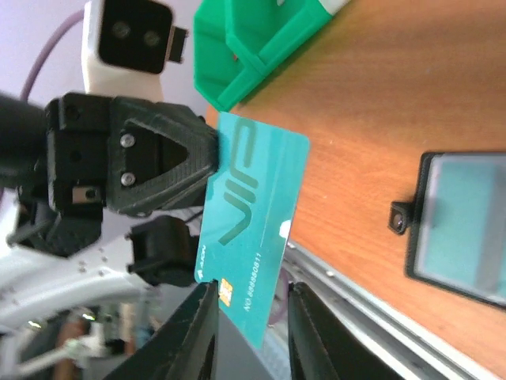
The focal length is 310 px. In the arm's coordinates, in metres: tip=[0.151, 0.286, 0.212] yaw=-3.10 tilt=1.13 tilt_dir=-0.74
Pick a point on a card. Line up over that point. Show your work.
Card: at (251, 195)
Spot straight below the gripper: (502, 280)
Error right in the picture: about -0.013 m
Error up in the picture: about 0.036 m
Picture right, in the arm's axes = (cos(yaw), sin(yaw)) = (cos(-3.10), sin(-3.10)) = (-0.999, -0.042)
Picture up, in the arm's axes = (-sin(yaw), cos(yaw)) = (0.042, -0.999)
Move = error right * picture right + error up * picture up = -0.013 * (-0.999, -0.042) + 0.036 * (0.042, -0.999) = (0.014, -0.035) m
Target = tip + move = (0.151, 0.286) + (0.014, -0.035) = (0.165, 0.251) m
Distance to move = sqrt(0.014^2 + (-0.035)^2) = 0.038 m
Lined up already (within 0.02 m)? 0.038 >= 0.02, so no
